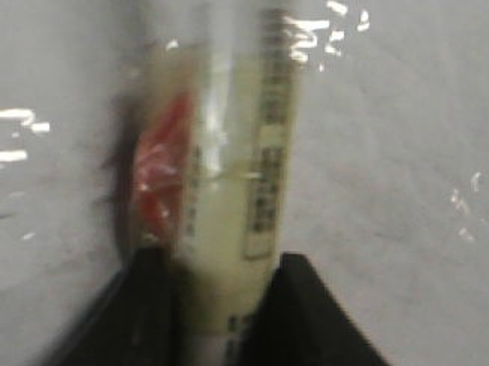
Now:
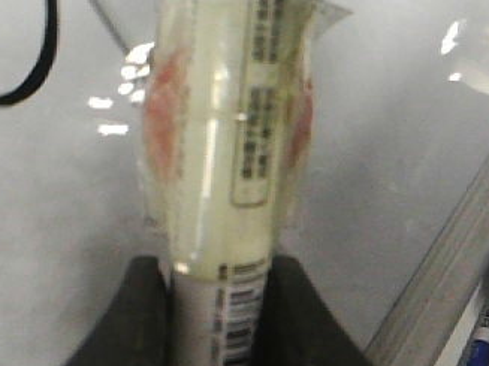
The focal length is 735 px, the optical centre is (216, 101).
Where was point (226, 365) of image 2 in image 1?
moved
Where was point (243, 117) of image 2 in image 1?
moved
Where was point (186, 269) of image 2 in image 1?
moved
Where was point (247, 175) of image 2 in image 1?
moved
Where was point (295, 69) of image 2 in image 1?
moved
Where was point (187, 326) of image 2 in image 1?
moved
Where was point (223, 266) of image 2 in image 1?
moved
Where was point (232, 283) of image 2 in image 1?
moved
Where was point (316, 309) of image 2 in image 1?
on the gripper
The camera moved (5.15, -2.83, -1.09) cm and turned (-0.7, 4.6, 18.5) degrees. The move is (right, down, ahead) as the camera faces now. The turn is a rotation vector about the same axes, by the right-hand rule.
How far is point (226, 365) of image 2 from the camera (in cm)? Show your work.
Match in image 1: it moved, so can't triangulate
Depth by eye ≈ 10.5 cm
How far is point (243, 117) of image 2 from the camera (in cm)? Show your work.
Match in image 1: it moved, so can't triangulate
Depth by eye ≈ 10.1 cm
